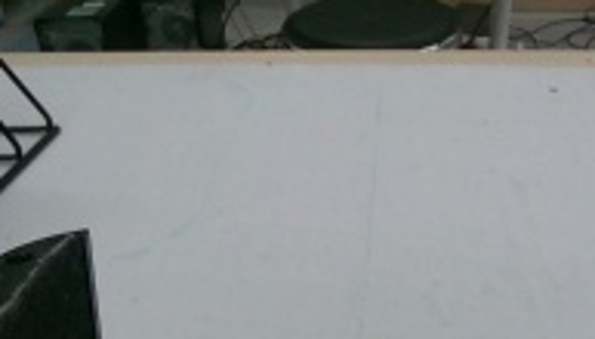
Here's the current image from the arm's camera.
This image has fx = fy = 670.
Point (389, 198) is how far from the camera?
28.4 cm.

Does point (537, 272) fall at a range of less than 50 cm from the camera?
Yes.

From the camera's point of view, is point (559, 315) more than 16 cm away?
Yes.

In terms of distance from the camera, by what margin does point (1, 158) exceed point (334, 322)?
11.4 cm.

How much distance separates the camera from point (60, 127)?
35.8 cm.

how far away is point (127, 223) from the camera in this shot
27.8 cm.

